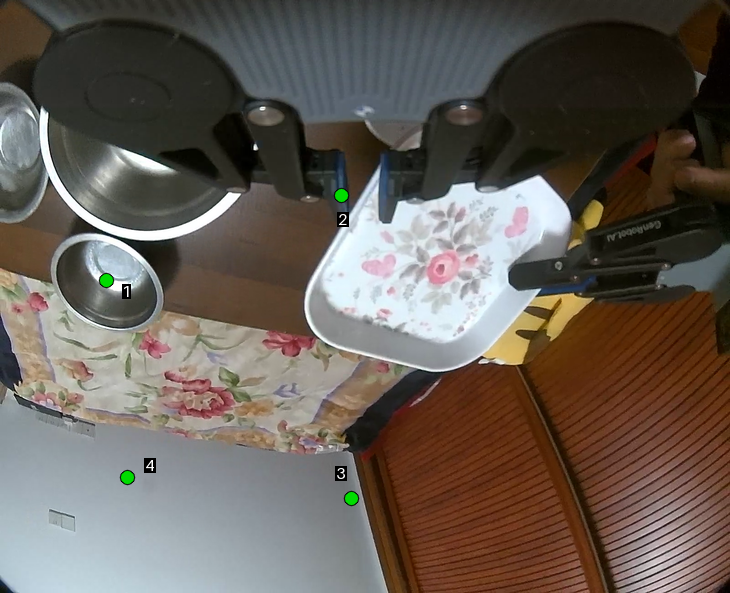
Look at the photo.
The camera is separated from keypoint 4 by 1312 millimetres.
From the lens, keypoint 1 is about 287 millimetres away.
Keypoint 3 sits 1954 millimetres from the camera.
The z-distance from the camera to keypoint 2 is 110 millimetres.
